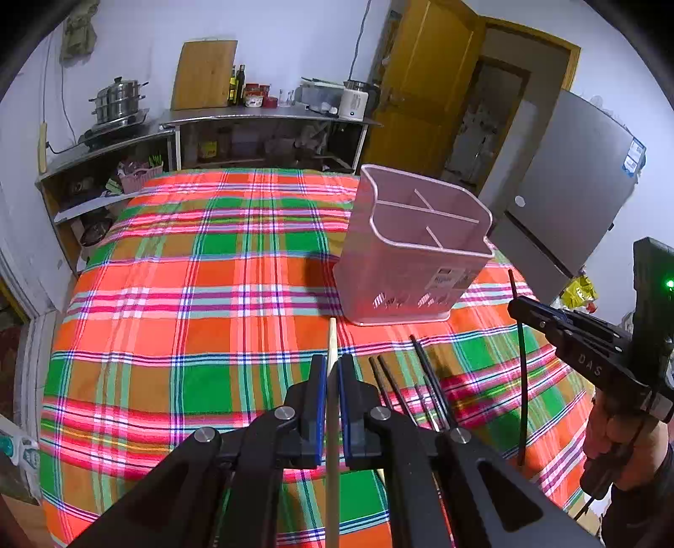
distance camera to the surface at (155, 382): 18.2 cm.
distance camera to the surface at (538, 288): 98.2 cm.
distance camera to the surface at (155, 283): 24.7 cm.
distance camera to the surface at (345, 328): 27.2 cm.
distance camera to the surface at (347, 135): 146.1 cm.
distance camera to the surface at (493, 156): 234.9 cm.
